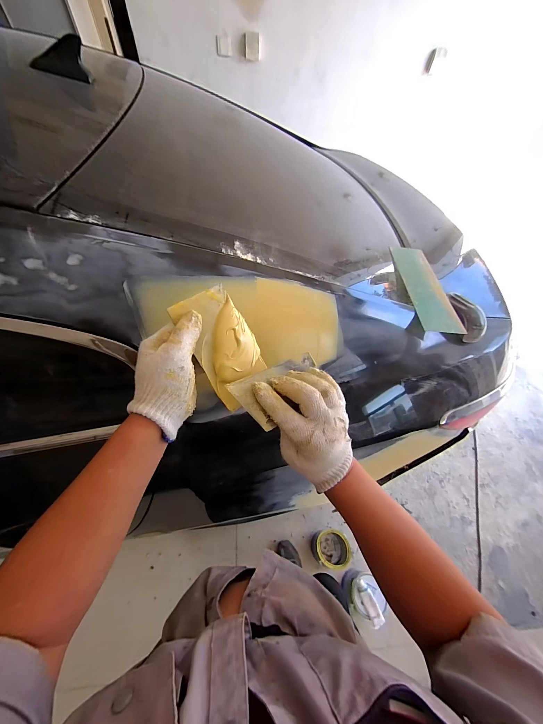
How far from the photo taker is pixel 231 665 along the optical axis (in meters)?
0.210

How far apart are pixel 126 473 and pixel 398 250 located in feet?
2.705

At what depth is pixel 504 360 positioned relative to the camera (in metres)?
0.713

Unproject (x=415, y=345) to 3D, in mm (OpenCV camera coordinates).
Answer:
(331, -37, 589)

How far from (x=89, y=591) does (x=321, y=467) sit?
272 mm

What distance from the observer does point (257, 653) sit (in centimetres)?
23.8

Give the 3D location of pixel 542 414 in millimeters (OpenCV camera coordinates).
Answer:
(2030, 391, 1917)

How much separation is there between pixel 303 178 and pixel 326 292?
6.634 feet

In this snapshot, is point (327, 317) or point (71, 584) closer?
point (71, 584)

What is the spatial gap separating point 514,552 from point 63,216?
7.691 ft

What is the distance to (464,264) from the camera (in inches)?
65.77

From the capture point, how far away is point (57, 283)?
35.0 centimetres

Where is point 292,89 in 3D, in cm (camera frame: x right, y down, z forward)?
(16.6, -212.4, 199.6)

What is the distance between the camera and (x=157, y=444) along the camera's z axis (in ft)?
0.960

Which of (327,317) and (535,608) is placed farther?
(535,608)

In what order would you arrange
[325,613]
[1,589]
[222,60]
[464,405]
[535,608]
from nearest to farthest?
[1,589] → [325,613] → [464,405] → [535,608] → [222,60]

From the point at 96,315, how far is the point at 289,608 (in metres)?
0.474

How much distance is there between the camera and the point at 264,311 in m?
0.459

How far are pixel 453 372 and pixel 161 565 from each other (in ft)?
4.842

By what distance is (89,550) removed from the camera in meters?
0.255

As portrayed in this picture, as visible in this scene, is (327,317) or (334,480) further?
(327,317)

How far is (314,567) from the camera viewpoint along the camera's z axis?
48.82 inches

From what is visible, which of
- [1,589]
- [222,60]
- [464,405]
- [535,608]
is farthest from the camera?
[222,60]
